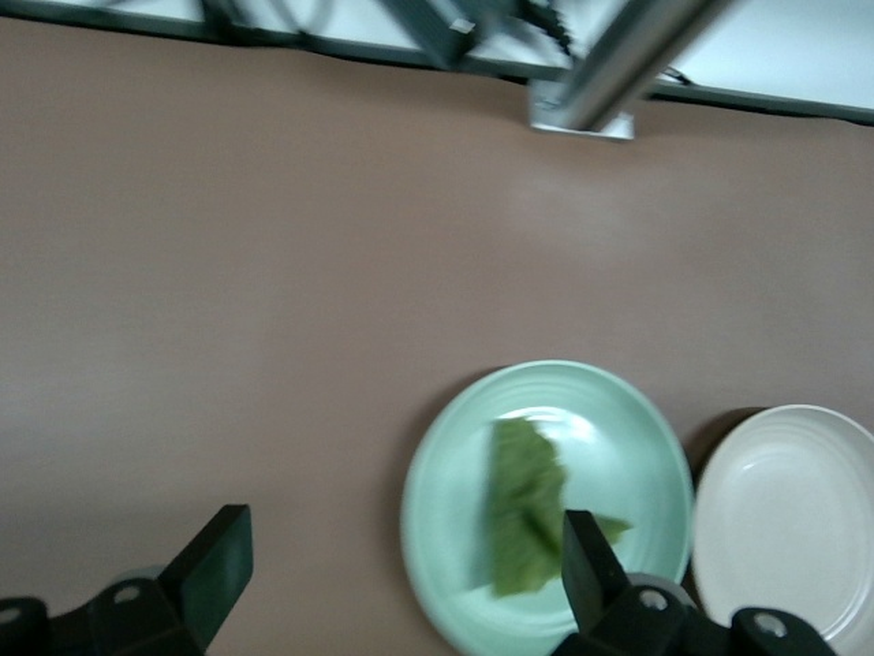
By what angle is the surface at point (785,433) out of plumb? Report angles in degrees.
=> 68°
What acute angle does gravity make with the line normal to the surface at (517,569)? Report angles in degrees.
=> 6°
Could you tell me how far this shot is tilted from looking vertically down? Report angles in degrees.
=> 15°
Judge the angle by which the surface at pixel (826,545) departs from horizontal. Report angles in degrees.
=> 1°
